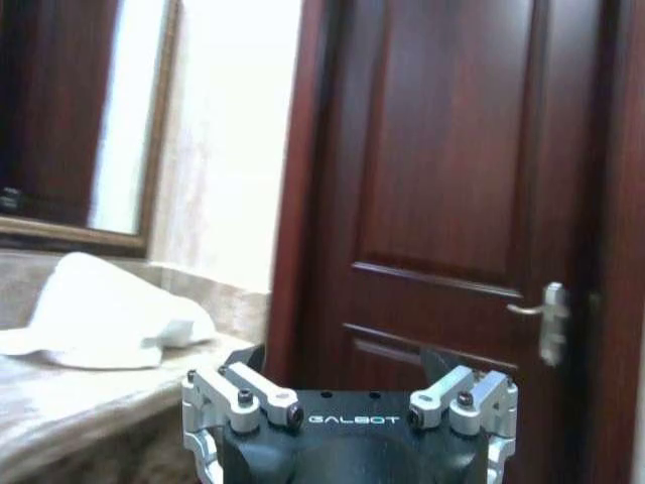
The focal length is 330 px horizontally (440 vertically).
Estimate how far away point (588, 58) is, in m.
0.811
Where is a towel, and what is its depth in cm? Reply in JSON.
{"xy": [105, 323], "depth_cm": 62.2}
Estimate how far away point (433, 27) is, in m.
0.941
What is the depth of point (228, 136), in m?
1.018
